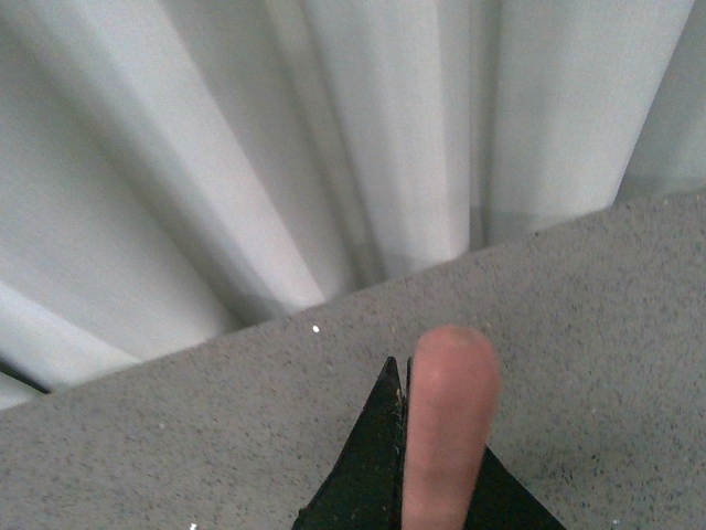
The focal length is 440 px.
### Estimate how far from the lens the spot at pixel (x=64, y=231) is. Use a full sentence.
The range from the camera to the spot at pixel (x=64, y=231) is 249 mm.

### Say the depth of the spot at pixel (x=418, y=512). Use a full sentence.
The spot at pixel (x=418, y=512) has a depth from the camera of 73 mm.

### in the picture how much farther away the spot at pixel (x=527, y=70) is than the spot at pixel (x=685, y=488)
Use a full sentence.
How much farther the spot at pixel (x=527, y=70) is than the spot at pixel (x=685, y=488) from the camera: 48 mm.

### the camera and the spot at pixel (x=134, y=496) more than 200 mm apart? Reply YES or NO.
YES

